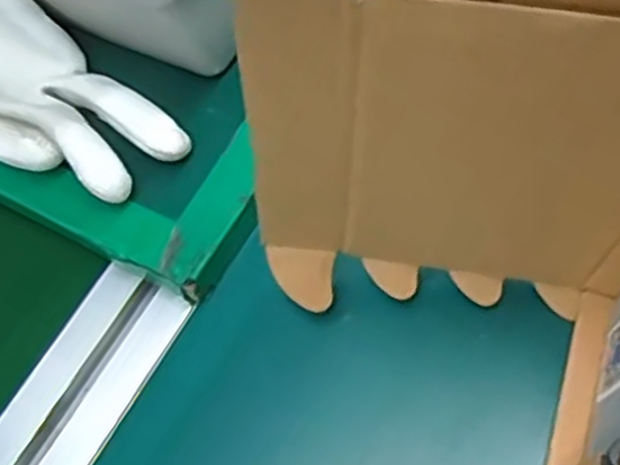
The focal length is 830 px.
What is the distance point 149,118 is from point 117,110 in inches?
0.50

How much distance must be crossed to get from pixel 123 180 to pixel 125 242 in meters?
0.023

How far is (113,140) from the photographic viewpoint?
0.315m

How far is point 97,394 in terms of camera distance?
0.309m

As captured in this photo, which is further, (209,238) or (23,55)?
(23,55)

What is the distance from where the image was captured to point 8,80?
0.337 metres

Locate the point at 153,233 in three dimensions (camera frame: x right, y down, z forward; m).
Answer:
(-0.057, 0.000, 0.303)

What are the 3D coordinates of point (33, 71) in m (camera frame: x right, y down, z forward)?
(-0.112, -0.065, 0.335)

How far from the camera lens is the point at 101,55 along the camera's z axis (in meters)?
0.340

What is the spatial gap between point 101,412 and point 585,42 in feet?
0.706

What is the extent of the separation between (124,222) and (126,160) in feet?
0.079

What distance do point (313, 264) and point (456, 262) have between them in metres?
0.047

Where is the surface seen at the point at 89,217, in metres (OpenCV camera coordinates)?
(-0.082, -0.006, 0.311)

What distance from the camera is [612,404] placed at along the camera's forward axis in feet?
0.747

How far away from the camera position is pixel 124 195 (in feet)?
0.994

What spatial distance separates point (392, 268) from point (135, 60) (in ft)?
0.461

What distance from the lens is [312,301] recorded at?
28.4 centimetres

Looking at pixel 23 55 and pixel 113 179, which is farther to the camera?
pixel 23 55

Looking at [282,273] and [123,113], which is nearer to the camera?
[282,273]

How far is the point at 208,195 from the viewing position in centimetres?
29.7

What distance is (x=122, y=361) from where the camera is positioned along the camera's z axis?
1.025ft
